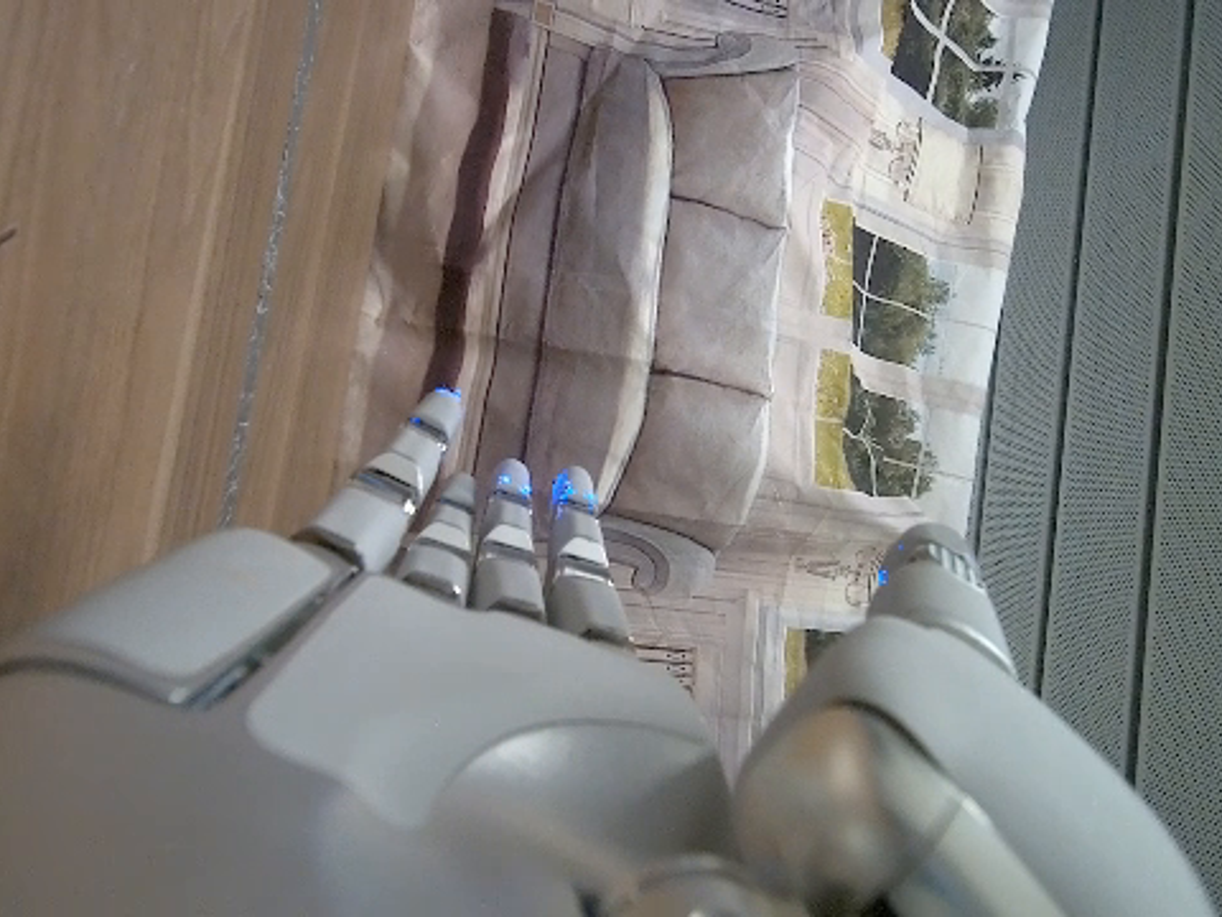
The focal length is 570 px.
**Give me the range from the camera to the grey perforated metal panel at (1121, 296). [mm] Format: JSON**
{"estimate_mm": 1283}

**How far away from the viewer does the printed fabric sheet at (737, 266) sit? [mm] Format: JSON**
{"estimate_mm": 639}

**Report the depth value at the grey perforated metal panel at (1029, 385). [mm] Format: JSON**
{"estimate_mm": 1398}

